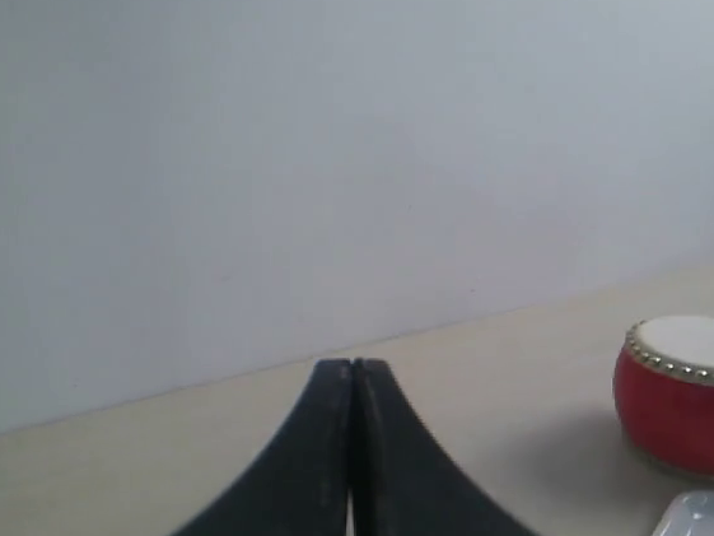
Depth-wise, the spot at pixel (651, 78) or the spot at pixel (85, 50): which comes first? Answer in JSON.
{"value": "spot at pixel (85, 50)"}
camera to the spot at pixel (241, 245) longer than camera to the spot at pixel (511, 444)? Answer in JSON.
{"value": true}
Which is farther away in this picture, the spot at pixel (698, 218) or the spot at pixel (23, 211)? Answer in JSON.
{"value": "spot at pixel (698, 218)"}
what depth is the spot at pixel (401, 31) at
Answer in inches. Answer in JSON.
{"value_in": 26.5}
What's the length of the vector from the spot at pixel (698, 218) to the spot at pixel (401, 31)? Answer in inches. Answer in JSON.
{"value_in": 22.5}
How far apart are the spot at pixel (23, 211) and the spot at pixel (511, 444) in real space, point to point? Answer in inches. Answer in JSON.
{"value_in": 19.9}
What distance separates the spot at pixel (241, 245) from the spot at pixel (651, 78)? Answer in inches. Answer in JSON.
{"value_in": 22.9}
